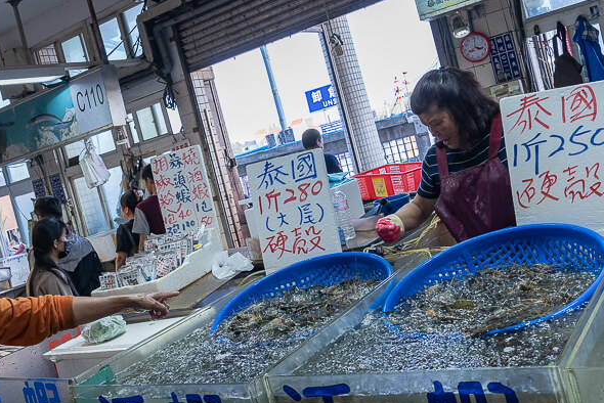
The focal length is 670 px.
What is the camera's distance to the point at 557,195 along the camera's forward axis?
2155 millimetres

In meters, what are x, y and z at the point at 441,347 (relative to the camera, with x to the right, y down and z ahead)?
(0.33, 0.34, 1.61)

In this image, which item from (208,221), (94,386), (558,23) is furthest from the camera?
(558,23)

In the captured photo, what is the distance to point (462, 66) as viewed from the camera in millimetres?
6006

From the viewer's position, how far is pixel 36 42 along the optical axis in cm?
908

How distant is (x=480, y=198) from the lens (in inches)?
102

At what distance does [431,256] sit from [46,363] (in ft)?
5.70

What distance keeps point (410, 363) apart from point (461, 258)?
2.51 feet

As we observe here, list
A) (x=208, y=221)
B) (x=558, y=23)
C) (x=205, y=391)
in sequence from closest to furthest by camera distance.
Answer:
(x=205, y=391) → (x=208, y=221) → (x=558, y=23)

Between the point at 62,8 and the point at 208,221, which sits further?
the point at 62,8

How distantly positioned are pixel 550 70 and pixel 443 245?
3.71 m

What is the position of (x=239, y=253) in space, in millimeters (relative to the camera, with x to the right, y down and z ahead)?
(-347, 282, 3656)

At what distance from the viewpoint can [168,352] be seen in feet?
7.30

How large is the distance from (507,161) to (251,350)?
114 cm

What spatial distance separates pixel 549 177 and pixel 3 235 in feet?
35.4

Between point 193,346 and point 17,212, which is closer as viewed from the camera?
point 193,346

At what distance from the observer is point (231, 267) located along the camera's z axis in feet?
10.7

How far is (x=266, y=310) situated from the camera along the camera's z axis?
7.73 feet

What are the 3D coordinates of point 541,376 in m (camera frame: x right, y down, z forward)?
(0.43, 0.32, 1.24)

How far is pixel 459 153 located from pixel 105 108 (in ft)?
18.5

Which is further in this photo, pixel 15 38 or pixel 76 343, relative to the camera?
pixel 15 38

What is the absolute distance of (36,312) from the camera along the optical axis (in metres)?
2.23

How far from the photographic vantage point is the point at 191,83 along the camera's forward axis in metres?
7.79
